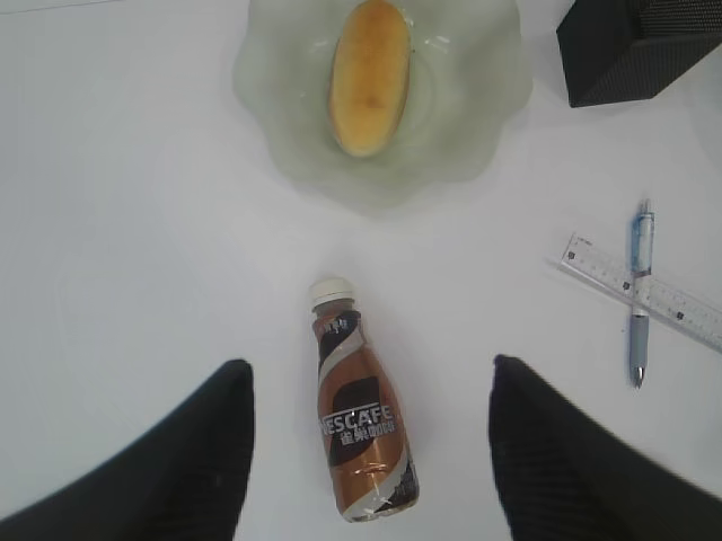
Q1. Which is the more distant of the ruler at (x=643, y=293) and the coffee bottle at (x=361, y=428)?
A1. ruler

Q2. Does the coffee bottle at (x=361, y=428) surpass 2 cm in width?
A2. yes

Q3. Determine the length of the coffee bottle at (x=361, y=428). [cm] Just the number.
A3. 16.4

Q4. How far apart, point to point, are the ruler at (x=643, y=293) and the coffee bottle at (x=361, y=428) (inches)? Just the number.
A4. 9.7

